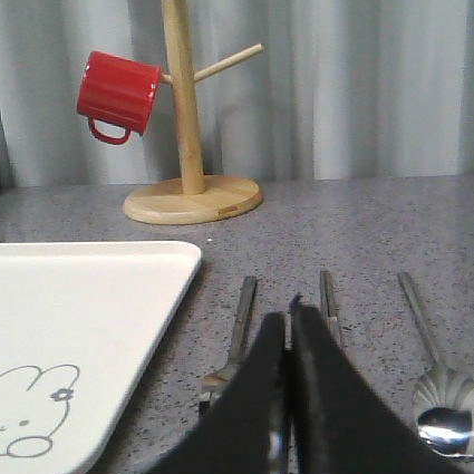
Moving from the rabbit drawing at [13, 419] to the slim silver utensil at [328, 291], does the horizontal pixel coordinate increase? yes
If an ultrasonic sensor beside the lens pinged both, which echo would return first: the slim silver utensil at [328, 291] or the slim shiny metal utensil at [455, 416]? the slim shiny metal utensil
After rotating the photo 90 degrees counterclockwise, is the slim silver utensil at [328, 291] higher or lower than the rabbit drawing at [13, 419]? higher
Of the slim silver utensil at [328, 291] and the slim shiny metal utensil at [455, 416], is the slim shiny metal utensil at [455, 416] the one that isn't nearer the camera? no
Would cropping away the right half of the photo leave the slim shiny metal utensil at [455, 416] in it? no
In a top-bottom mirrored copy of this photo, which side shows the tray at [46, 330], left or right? left
